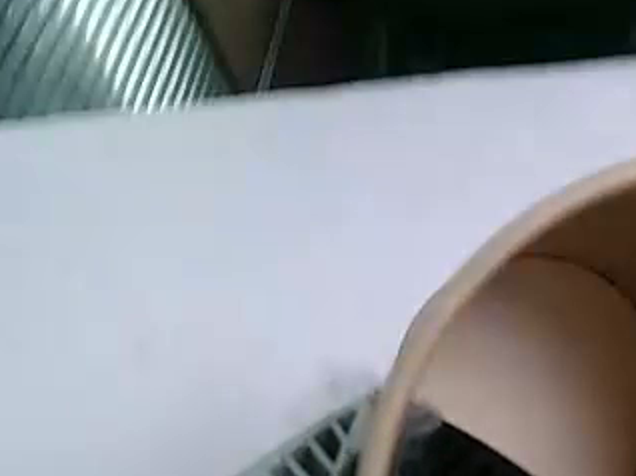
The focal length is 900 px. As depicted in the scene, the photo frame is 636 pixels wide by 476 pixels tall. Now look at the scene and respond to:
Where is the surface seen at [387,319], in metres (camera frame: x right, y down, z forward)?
(0.030, 0.036, 0.397)

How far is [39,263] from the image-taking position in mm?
482

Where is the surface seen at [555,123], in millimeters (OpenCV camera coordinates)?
(118, -58, 442)

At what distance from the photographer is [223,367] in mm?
407

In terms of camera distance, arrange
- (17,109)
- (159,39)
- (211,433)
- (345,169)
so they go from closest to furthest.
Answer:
1. (211,433)
2. (345,169)
3. (17,109)
4. (159,39)

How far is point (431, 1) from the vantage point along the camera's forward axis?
801 mm

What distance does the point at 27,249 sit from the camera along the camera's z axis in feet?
1.611

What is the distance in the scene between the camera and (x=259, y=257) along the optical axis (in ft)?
1.453

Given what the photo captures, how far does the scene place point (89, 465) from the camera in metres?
0.395

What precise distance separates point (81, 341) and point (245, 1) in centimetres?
86.7

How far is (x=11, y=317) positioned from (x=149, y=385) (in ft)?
0.305

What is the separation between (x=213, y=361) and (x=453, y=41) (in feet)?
1.656

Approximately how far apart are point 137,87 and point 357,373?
0.686 metres

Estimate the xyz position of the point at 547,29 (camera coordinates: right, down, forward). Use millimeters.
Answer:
(203, -187, 790)

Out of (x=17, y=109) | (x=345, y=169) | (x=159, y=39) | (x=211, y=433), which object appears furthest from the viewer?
(x=159, y=39)

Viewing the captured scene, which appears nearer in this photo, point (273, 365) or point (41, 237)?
point (273, 365)

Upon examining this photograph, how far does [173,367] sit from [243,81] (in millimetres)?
848

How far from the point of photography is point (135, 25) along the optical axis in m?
1.003

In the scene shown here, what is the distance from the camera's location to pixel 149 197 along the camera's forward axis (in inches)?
19.32

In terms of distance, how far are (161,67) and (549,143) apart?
69.1 cm

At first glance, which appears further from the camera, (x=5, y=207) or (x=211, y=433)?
(x=5, y=207)

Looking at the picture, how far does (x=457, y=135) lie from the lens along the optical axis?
45.5 centimetres

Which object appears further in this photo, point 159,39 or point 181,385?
point 159,39
